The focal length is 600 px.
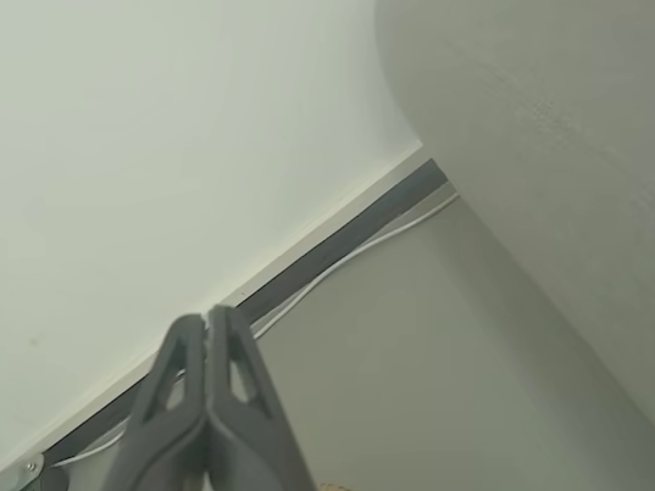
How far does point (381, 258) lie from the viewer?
82.6 centimetres

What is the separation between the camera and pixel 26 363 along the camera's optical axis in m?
0.827

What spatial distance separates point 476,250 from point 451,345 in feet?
0.410

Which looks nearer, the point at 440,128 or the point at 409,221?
the point at 440,128

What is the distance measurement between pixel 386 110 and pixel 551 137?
1.587 feet

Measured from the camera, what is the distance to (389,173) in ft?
2.663

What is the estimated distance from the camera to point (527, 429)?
0.583 m

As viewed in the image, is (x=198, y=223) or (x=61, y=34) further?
(x=198, y=223)

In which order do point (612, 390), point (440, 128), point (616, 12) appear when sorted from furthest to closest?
point (612, 390)
point (440, 128)
point (616, 12)

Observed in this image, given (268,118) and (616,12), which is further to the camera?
(268,118)

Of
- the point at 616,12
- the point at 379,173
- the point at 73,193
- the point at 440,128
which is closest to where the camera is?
the point at 616,12

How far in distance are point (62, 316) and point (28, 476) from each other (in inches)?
12.72

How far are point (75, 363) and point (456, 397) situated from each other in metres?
0.555

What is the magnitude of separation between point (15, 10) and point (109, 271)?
1.138 feet

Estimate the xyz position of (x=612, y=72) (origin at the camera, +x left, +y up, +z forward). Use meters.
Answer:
(-0.109, 0.068, 0.264)

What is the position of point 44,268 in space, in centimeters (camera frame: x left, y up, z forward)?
(37.5, -2.9, 74.2)

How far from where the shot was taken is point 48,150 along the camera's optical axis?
2.132ft

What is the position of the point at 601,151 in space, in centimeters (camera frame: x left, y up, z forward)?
(-10.4, 3.6, 26.0)

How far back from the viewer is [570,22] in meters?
0.292

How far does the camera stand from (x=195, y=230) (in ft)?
2.560

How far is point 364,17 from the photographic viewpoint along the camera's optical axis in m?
0.682

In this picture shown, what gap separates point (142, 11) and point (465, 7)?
36.8 cm

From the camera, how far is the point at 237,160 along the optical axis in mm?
737
